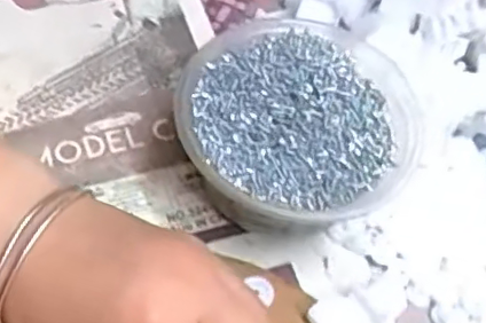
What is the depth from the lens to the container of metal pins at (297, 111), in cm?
33.1
